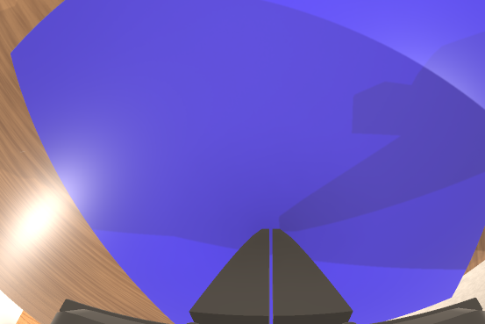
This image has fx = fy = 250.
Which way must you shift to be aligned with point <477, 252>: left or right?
Right, judging by the image.
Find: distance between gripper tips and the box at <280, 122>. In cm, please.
Around 4.6 centimetres, I'd say.
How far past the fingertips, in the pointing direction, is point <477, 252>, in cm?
Around 2.8 centimetres to go.
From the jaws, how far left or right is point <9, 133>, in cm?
Looks like 17.1 centimetres left.
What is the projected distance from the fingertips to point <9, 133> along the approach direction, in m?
That'd be 0.022 metres.
